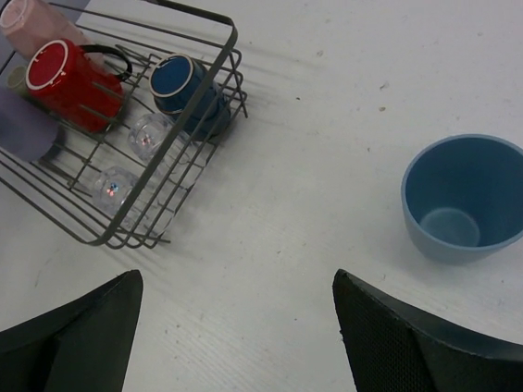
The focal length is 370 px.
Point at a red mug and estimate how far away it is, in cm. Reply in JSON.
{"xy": [76, 88], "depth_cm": 43.2}
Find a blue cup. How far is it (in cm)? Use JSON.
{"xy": [465, 185], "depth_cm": 28.4}
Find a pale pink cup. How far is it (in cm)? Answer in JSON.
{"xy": [31, 23], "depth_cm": 44.0}
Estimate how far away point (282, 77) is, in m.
0.428
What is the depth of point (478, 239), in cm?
30.3
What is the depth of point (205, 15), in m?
0.354
